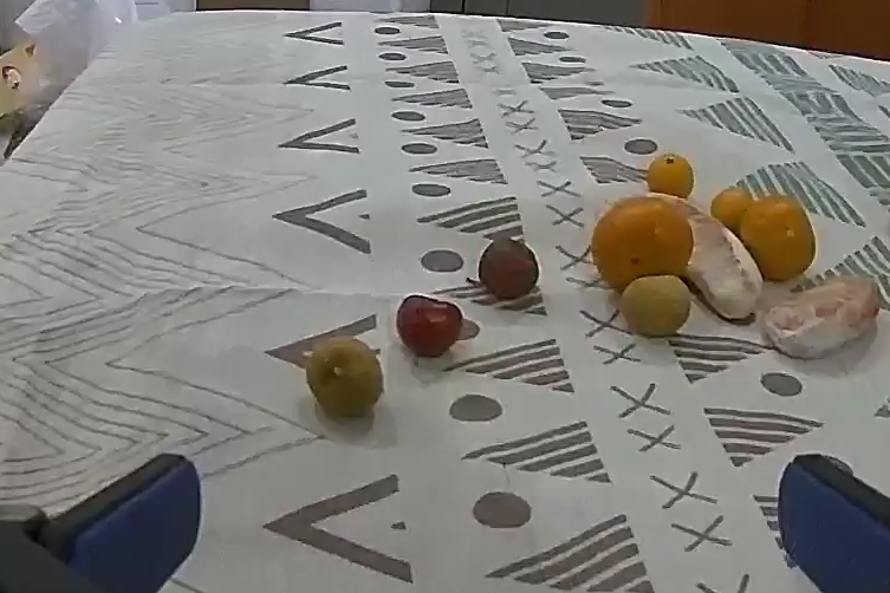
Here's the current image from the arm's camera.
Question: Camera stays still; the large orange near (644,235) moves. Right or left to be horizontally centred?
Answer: Left.

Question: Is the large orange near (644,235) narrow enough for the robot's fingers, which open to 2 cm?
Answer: No.

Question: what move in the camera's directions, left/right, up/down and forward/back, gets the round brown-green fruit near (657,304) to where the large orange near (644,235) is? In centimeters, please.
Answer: 0.3 cm to the left, then 2.8 cm up, then 1.5 cm forward.

